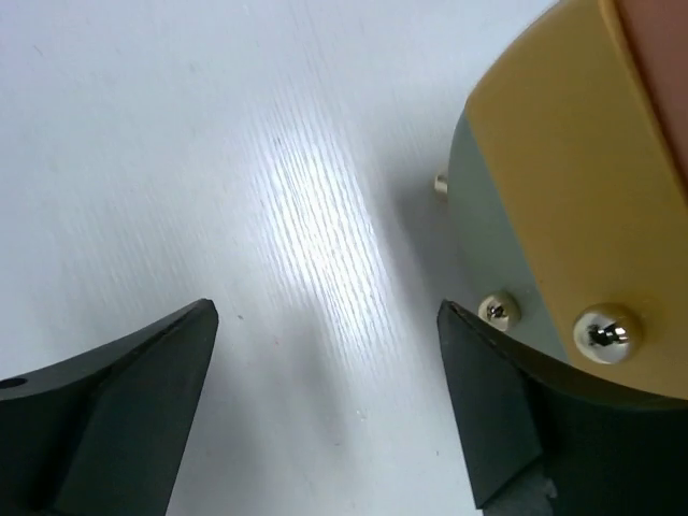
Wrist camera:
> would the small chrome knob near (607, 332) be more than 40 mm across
no
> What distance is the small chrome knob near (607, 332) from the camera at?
Roughly 14.7 cm from the viewpoint.
